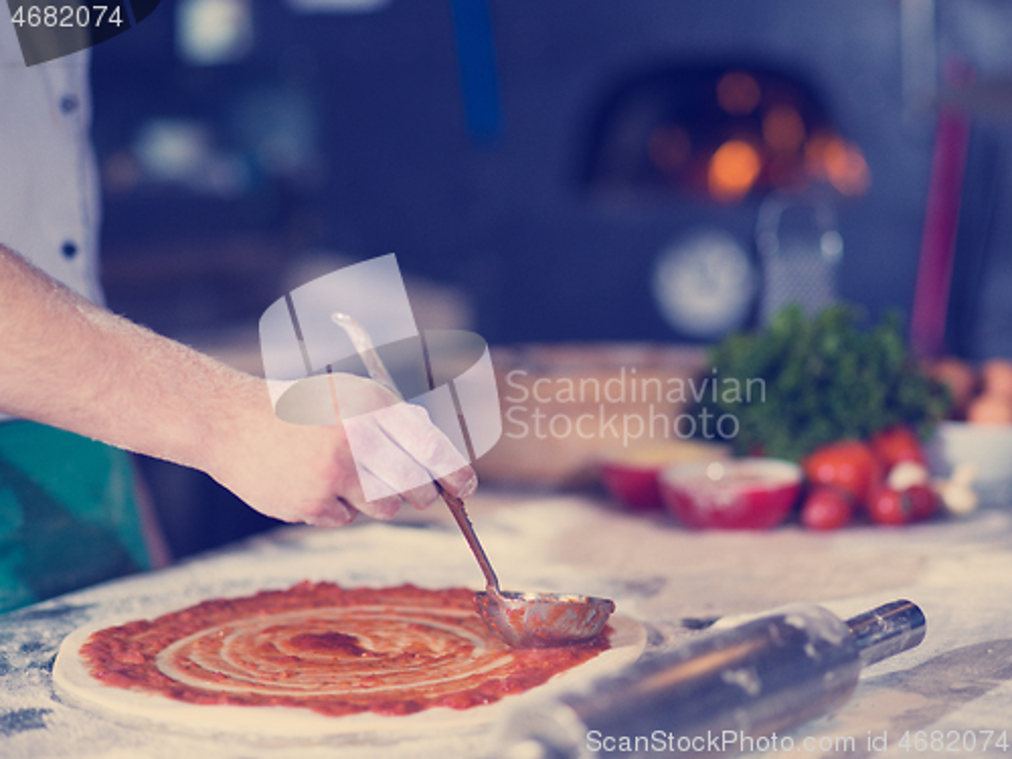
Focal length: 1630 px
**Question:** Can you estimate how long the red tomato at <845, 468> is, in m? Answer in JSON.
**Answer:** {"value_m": 0.071}

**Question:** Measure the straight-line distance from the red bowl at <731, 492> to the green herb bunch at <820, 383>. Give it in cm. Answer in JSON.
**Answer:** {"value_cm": 15.4}

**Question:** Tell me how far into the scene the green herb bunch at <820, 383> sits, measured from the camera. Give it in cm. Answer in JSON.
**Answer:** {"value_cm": 150.5}

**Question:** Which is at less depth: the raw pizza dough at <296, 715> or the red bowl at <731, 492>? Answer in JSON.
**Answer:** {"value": "raw pizza dough"}

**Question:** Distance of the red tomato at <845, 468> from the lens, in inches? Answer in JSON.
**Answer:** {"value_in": 58.1}

